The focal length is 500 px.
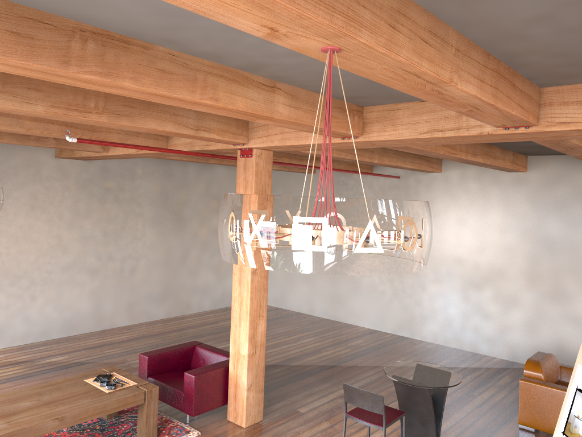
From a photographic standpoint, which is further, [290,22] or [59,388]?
[59,388]

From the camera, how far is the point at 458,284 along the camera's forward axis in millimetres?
8956

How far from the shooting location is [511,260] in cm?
838

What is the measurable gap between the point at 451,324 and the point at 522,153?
3243mm

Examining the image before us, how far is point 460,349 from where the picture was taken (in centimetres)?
890

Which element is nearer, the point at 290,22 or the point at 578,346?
the point at 290,22

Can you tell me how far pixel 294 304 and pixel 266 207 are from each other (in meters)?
10.1

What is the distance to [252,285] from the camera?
558 cm

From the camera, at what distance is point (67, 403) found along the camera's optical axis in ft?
15.5

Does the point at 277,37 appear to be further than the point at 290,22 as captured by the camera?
Yes

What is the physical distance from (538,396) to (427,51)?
16.4 feet

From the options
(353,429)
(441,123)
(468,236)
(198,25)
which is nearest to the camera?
(198,25)

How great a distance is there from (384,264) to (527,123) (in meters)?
2.42

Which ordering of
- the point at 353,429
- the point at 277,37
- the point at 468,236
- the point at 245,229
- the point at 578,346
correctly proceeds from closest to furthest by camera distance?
the point at 245,229, the point at 277,37, the point at 353,429, the point at 578,346, the point at 468,236

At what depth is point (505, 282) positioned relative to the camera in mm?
8432

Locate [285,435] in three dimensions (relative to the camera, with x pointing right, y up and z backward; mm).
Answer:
(-64, -2581, -5425)

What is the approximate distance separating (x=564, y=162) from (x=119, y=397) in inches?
281

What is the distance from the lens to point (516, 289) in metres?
8.31

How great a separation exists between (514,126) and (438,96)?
1230 mm

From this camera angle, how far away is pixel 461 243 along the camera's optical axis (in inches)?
352

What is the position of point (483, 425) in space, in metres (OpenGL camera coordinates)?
(2.23, -2.67, -5.83)

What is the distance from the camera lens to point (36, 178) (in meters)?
8.31

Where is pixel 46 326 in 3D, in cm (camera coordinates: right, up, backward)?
(-412, -221, -850)
